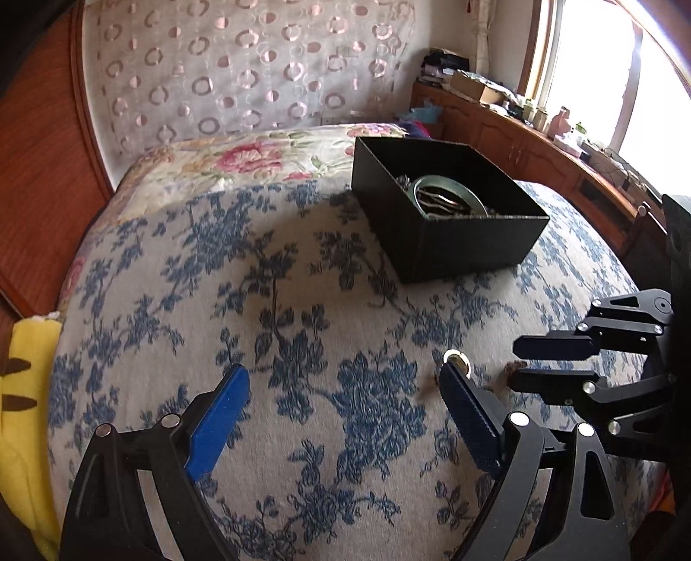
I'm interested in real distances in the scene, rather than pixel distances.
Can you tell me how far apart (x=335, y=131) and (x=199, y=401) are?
129.8cm

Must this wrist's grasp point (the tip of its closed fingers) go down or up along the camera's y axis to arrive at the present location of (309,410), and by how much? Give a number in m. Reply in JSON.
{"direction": "down", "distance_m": 0.024}

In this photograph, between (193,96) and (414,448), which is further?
(193,96)

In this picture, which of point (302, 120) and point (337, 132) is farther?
point (302, 120)

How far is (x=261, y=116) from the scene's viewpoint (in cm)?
152.9

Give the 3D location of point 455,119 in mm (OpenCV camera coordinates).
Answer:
(750, -1185, 1410)

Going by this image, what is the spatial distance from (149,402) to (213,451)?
8.2 centimetres

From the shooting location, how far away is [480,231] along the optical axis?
0.488 feet

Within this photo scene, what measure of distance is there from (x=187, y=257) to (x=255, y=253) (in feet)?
0.191

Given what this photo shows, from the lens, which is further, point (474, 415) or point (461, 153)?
point (461, 153)

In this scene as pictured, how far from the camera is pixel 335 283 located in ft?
0.570

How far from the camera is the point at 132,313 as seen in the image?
0.146 m

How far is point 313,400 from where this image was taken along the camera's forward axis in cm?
12.7

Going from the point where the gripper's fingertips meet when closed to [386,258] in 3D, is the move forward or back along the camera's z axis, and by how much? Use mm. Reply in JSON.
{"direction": "forward", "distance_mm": 61}

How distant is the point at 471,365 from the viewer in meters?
0.144

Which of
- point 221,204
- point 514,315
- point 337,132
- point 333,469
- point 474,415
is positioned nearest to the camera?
point 474,415

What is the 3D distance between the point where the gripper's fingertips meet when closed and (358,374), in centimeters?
1.3

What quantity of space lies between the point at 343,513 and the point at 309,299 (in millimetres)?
125

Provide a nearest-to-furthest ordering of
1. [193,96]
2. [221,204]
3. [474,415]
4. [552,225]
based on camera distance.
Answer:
[474,415] < [221,204] < [552,225] < [193,96]

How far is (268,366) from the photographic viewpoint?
5.37 inches

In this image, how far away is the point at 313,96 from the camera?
153.8 cm

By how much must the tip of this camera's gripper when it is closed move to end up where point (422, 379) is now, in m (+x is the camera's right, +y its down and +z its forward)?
(0.043, 0.012, 0.007)

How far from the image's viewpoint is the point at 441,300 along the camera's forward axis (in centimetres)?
17.1

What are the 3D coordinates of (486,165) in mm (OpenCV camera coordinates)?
(138, -125, 210)

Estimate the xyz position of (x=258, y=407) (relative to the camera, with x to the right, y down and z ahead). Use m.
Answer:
(-0.045, 0.058, 0.122)

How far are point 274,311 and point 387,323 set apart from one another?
6.9 cm

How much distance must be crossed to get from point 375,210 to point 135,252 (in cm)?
21.3
